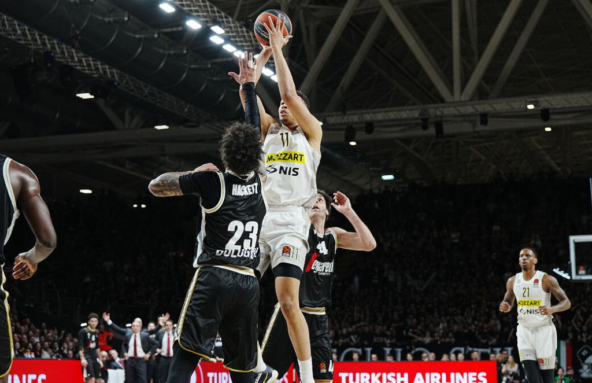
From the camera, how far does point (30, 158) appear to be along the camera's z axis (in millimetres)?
30484

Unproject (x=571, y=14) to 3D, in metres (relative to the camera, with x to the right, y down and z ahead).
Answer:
(9.83, -6.32, 27.52)

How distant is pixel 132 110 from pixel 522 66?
1683cm

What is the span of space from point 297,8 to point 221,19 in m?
4.68

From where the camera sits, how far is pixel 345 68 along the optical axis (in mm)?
31000

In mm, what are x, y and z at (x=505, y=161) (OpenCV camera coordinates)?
(11958, -1732, 44000)

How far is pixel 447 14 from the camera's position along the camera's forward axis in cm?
2792

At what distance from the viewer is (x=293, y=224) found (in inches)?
274

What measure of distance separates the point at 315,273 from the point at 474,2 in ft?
54.3

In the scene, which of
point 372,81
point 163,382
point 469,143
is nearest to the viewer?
point 163,382

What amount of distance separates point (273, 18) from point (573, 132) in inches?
1349

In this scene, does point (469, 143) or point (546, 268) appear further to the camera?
point (469, 143)

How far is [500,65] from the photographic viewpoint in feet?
108

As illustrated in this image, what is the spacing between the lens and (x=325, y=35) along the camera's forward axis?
27.7 meters

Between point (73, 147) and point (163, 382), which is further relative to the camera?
point (73, 147)

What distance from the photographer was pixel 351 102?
34.8 m

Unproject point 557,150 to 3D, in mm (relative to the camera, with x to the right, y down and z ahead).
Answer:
(13252, -2094, 39062)

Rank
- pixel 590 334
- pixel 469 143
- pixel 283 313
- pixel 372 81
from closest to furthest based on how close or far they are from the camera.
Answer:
1. pixel 283 313
2. pixel 590 334
3. pixel 372 81
4. pixel 469 143

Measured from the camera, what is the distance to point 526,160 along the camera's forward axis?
38.7 metres

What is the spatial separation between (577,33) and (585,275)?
12587 millimetres

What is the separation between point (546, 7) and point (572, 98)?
7.08m

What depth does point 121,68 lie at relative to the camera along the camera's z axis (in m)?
18.5

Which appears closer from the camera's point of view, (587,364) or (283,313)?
(283,313)
